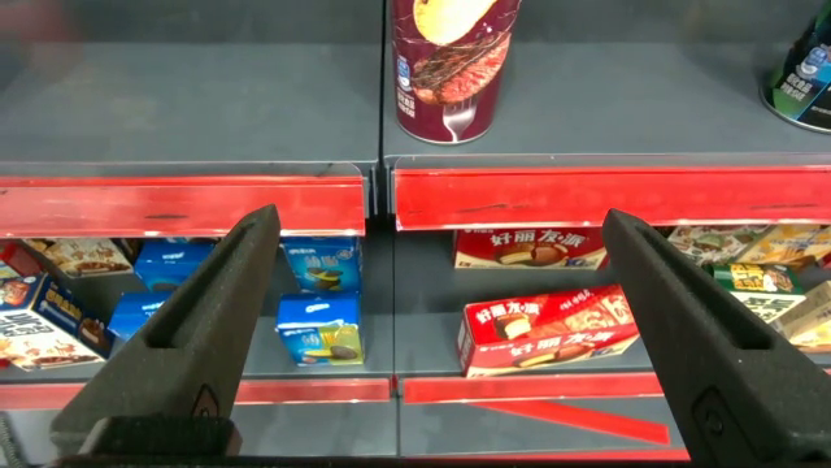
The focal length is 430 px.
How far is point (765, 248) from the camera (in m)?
0.55
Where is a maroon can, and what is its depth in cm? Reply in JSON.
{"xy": [451, 33], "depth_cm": 20.8}
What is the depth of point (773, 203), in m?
0.26
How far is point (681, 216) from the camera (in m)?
0.26
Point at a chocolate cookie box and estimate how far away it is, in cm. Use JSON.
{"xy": [53, 337], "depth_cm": 43.9}
